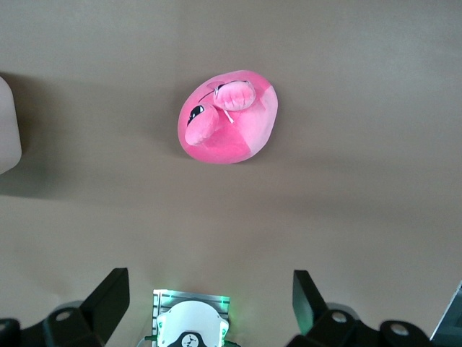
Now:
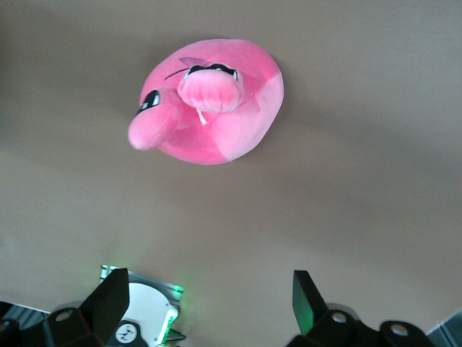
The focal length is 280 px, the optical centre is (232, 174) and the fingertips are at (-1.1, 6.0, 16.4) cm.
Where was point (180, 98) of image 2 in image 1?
[215, 106]
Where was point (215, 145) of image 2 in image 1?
[241, 137]
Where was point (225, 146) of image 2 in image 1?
[248, 137]
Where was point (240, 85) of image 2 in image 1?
[252, 88]
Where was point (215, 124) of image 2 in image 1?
[239, 121]
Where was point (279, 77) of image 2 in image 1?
[271, 88]
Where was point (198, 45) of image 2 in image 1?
[213, 78]
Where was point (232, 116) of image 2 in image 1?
[248, 113]
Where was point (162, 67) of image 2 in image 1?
[192, 97]
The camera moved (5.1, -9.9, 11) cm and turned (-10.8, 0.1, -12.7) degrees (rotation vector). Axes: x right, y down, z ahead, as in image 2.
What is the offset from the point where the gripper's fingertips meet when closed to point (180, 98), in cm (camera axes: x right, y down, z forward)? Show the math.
Match in image 1: (215, 106)
Lens distortion: small
Corrected for the turn = (215, 106) rotated by (10.8, -0.1, 12.7) degrees = (236, 45)
Shift in x = 236 - 180 = 56 px
Pixels from centre = 236 - 232 = 4 px
Depth = (focal length · move right - pixels from centre · move ahead) / shift = (280 · 5.1 - 4 · 11) / 56 = (1428 - 44) / 56 = 1384 / 56 = 24.7 cm
Right of the camera = (x - centre x) · depth / focal length = (180 - 232) · 24.7 / 280 = -4.6 cm
Down from the camera = (y - centre y) · depth / focal length = (98 - 174) · 24.7 / 280 = -6.7 cm
Offset = (right, down, depth) - fingertips = (-4.6, -6.7, 24.7) - (-1.1, 6.0, 16.4) = (-3.5, -12.7, 8.3) cm
Would the fingertips close on that exact spot? no
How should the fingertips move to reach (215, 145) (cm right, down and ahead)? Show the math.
Match in image 1: (241, 137)
Lens distortion: small
Corrected for the turn = (241, 137) rotated by (10.8, -0.1, 12.7) degrees = (255, 85)
Shift in y = 85 - 145 = -60 px
Pixels from centre = 85 - 174 = -89 px
Depth = (focal length · move down - pixels from centre · move ahead) / shift = (280 · (-9.9) - (-89) · 11) / (-60) = (-2772 - (-979)) / (-60) = -1793 / (-60) = 29.9 cm
Right of the camera = (x - centre x) · depth / focal length = (215 - 232) · 29.9 / 280 = -1.8 cm
Down from the camera = (y - centre y) · depth / focal length = (145 - 174) · 29.9 / 280 = -3.1 cm
Offset = (right, down, depth) - fingertips = (-1.8, -3.1, 29.9) - (-1.1, 6.0, 16.4) = (-0.7, -9.1, 13.5) cm
Would the fingertips close on that exact spot? no
